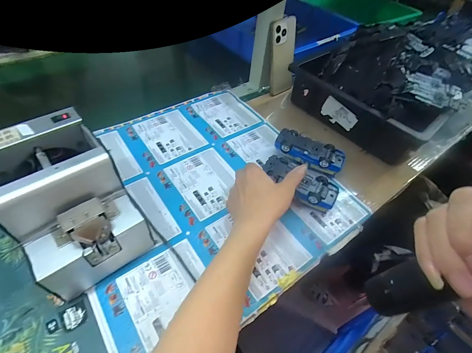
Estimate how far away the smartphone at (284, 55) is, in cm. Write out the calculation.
Edge pixels: (284, 17), (281, 92)
Real size across the line of sight: about 17.8 cm
Size in the image = sqrt((284 - 281)^2 + (92 - 17)^2) = 75 px
Focal length: about 260 px
Distance from the camera = focal length * real size / size in the image = 260 * 17.8 / 75 = 61.7 cm
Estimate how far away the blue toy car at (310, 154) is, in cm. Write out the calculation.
Edge pixels: (276, 137), (343, 165)
Real size across the line of sight: about 13.8 cm
Size in the image = sqrt((343 - 276)^2 + (165 - 137)^2) = 73 px
Distance from the camera = focal length * real size / size in the image = 260 * 13.8 / 73 = 49.2 cm
